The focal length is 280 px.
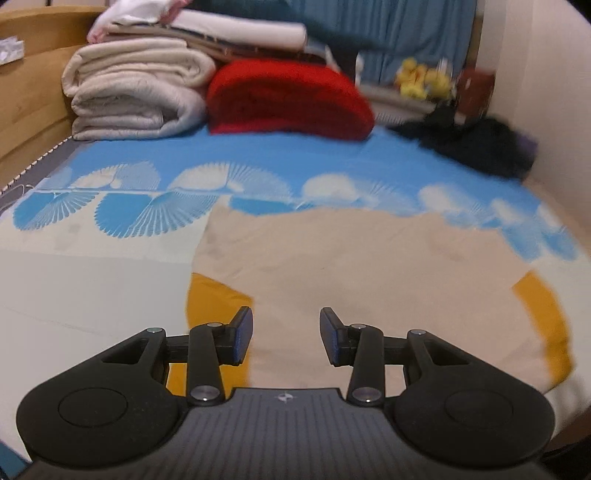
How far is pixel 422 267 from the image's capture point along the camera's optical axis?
1.080 feet

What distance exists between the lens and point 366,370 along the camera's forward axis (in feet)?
0.228

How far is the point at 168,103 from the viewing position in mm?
724

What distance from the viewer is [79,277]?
1.128 feet

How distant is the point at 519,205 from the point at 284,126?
3.028 ft

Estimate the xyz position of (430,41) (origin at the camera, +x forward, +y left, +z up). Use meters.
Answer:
(1.493, -1.123, 1.641)

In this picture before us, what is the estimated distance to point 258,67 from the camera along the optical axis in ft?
2.433

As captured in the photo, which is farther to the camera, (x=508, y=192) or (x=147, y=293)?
(x=508, y=192)

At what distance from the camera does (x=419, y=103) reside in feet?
4.094

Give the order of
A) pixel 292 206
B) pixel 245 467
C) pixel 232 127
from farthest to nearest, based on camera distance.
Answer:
pixel 232 127 > pixel 292 206 > pixel 245 467

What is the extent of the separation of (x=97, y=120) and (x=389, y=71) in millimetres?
1953

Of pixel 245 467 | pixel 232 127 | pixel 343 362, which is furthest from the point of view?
pixel 232 127

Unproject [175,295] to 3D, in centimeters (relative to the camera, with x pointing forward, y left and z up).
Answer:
(34.9, 15.6, -6.7)

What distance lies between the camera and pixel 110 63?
0.651 m

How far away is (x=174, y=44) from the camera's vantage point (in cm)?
67.7

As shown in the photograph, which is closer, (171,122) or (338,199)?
(338,199)

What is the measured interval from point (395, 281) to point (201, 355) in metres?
0.280

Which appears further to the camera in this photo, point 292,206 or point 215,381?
point 292,206

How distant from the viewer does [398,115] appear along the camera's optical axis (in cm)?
128.9

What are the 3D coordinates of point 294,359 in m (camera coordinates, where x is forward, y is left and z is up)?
(0.288, -0.007, -0.125)

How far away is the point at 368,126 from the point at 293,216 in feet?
2.041

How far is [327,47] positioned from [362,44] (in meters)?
0.143

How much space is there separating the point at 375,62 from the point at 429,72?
0.570m
